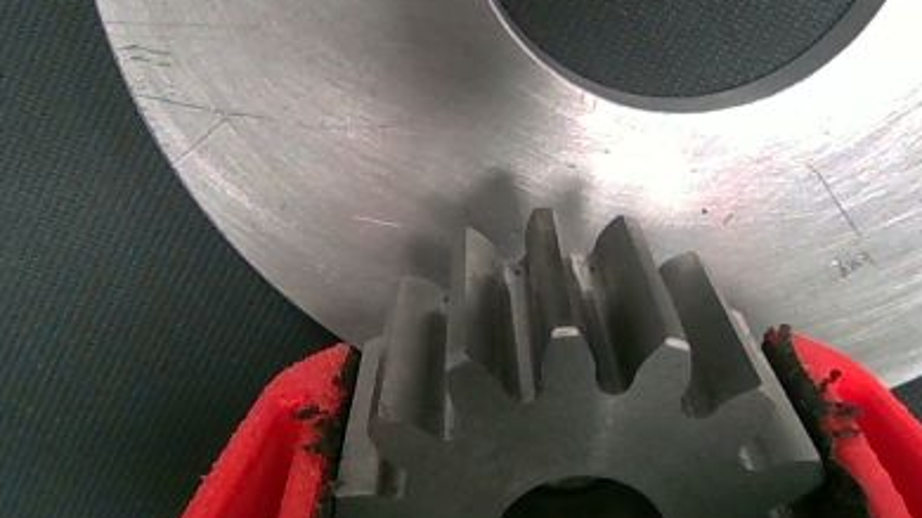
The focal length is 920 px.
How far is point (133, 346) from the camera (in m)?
0.12
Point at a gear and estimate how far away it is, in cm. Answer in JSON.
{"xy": [580, 455], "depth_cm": 7.3}
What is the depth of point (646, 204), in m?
0.11
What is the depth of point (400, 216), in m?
0.11
